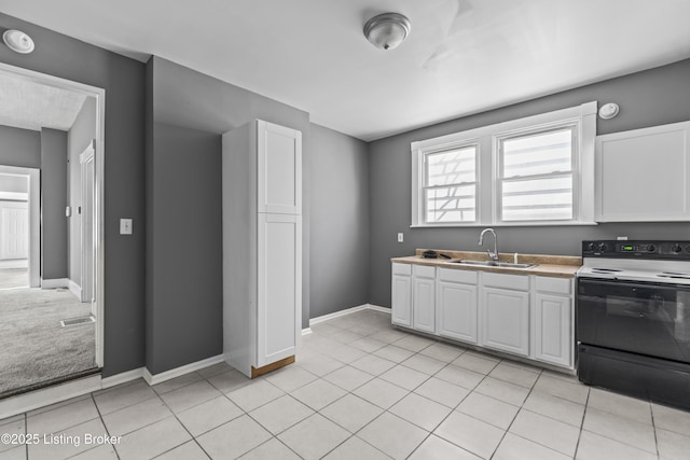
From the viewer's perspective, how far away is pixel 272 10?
198 centimetres

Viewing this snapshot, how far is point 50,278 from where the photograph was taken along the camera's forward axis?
5.24 m

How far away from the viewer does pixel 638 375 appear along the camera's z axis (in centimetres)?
223

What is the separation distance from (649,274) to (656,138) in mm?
1091

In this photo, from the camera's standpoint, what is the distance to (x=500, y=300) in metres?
2.90

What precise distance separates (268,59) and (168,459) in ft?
9.28

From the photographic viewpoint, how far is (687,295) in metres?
2.07

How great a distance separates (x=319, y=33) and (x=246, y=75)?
963 millimetres

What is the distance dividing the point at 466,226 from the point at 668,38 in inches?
88.5

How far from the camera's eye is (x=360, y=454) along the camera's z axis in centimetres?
168

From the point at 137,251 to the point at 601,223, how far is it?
162 inches

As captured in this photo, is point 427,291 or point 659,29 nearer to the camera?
point 659,29

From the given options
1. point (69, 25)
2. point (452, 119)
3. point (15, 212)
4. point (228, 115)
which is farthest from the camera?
point (15, 212)

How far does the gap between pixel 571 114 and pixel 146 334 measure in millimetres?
4389

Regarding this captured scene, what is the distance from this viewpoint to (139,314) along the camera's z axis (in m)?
2.54

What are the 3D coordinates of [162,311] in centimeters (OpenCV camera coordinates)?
(-149, 67, 250)

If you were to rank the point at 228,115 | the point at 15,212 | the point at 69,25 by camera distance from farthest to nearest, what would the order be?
the point at 15,212 > the point at 228,115 > the point at 69,25

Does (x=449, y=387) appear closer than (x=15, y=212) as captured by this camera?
Yes

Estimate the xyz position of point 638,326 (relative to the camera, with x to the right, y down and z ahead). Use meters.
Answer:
(2.15, 0.71, 2.25)

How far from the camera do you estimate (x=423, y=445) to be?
1.75 metres

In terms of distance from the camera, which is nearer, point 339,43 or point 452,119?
point 339,43

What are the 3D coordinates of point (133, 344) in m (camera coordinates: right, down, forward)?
(-1.73, 0.94, 2.51)

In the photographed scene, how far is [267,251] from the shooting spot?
102 inches
